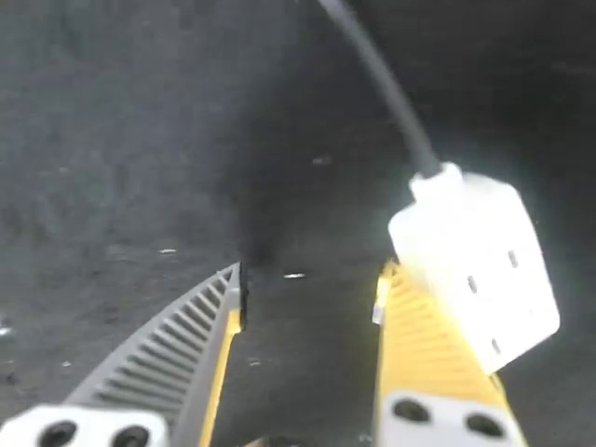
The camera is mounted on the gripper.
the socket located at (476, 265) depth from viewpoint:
10 centimetres
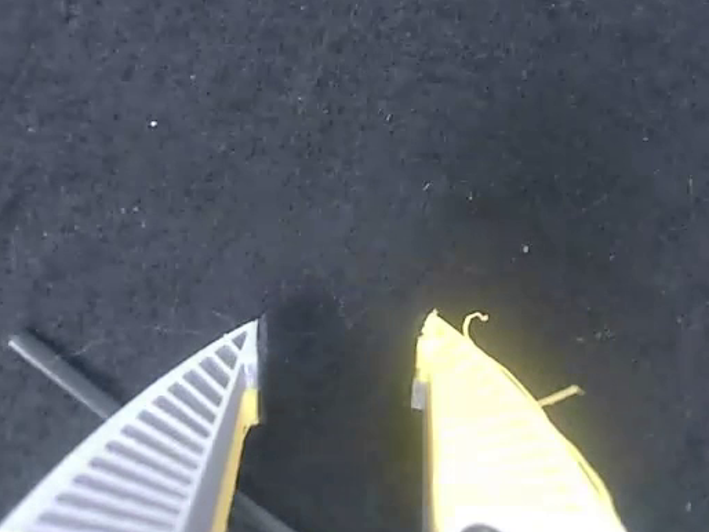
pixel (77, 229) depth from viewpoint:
13 centimetres
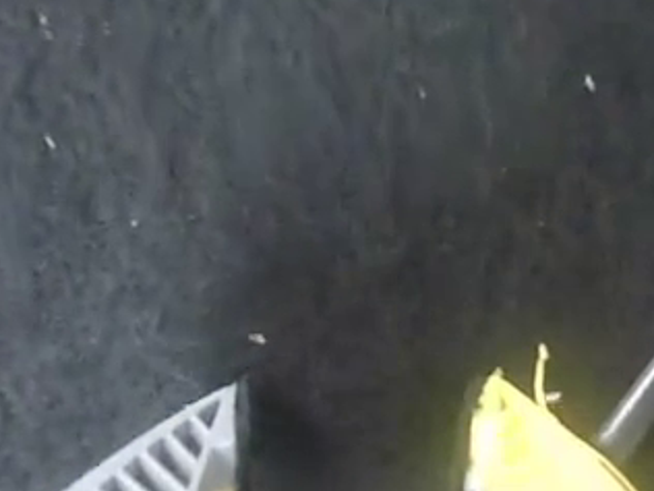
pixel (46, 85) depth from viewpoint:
12 centimetres
